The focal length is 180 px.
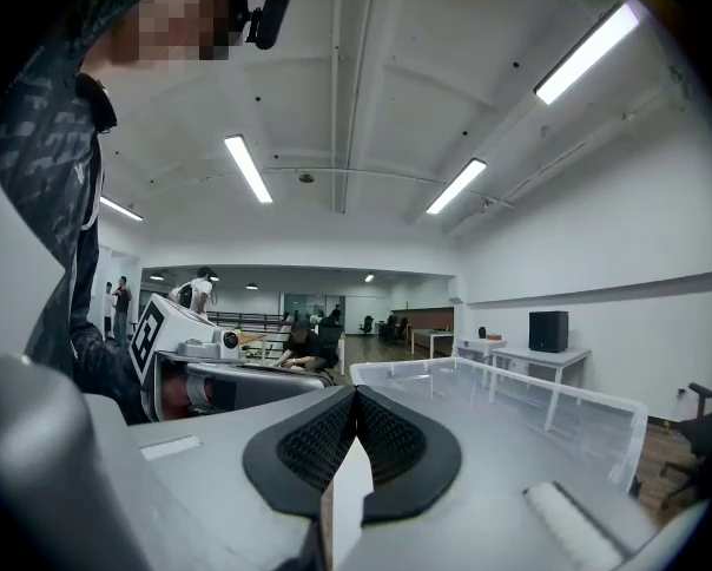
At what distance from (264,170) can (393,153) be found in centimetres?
177.5

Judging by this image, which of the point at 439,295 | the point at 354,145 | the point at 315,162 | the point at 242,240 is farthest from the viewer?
the point at 439,295

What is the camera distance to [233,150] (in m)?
1.38

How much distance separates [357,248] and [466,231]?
2542 millimetres

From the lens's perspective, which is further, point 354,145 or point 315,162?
point 315,162

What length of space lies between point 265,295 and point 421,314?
4989 mm

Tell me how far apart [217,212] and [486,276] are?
5916 millimetres

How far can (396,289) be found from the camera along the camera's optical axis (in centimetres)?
575.7

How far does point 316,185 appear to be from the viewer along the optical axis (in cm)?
305.4

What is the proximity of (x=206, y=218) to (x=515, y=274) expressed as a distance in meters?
6.28

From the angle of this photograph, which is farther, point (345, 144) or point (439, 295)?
point (439, 295)

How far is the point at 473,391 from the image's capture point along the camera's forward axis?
0.49m

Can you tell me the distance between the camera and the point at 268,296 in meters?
5.11

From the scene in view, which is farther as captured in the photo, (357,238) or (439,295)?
(439,295)

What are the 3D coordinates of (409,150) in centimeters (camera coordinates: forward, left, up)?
(213.8, -74.5, 190.8)

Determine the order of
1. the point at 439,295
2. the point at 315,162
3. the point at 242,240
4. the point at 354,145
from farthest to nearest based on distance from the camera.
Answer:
the point at 439,295, the point at 242,240, the point at 315,162, the point at 354,145

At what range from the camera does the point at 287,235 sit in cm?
349.3

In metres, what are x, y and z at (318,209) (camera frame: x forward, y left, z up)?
(3.643, 0.793, 1.634)

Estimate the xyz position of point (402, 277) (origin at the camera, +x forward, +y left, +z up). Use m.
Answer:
(5.798, -1.541, 0.259)

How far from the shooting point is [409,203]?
11.042 ft

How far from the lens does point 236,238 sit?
10.966 feet

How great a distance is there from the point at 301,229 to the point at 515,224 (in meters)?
4.00

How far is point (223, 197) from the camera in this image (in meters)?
3.19
